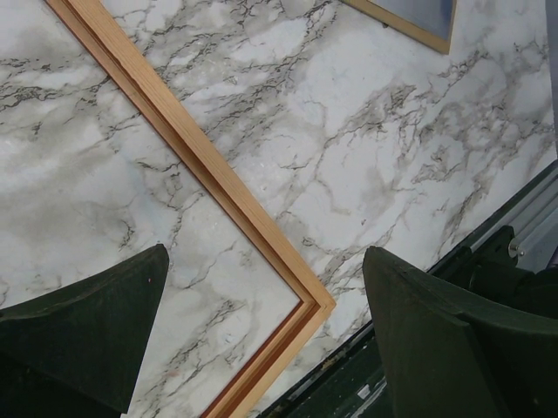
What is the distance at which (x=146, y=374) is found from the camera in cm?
25.3

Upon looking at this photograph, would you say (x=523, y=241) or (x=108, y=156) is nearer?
(x=108, y=156)

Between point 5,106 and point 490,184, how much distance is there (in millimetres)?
513

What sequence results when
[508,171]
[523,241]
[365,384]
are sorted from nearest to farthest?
[365,384] → [508,171] → [523,241]

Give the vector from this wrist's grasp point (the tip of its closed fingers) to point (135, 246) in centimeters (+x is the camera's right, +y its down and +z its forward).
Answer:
(-9.6, 0.4, 8.9)

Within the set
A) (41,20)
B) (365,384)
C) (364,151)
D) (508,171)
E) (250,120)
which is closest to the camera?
(41,20)

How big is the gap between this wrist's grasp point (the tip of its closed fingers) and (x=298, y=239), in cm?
16.1

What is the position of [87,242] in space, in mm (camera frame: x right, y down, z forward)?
(-127, 19, 222)

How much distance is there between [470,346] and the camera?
0.222 ft

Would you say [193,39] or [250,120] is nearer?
[193,39]

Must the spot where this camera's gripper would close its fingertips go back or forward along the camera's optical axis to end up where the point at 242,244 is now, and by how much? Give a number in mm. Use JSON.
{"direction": "forward", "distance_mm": 131}

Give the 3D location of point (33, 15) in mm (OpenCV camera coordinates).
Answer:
(-142, -113, 194)

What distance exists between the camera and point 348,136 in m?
0.321

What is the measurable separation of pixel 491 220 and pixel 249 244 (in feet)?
1.216

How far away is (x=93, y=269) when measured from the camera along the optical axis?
22.6 centimetres

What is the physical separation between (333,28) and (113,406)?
31.0 centimetres

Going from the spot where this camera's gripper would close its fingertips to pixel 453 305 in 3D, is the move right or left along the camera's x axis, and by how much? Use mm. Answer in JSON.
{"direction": "right", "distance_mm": 49}

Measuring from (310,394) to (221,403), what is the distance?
10.4 cm

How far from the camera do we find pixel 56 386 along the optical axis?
75 millimetres

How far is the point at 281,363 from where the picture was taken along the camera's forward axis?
30.2 cm

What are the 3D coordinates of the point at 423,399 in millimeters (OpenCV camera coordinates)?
(38, 50, 90)

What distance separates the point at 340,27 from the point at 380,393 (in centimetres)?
38.9

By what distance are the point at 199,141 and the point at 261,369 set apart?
0.658 feet

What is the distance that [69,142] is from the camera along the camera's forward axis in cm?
21.0

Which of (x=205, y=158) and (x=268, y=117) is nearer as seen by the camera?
(x=205, y=158)

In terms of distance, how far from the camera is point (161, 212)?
9.60 inches

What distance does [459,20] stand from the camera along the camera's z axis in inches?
15.05
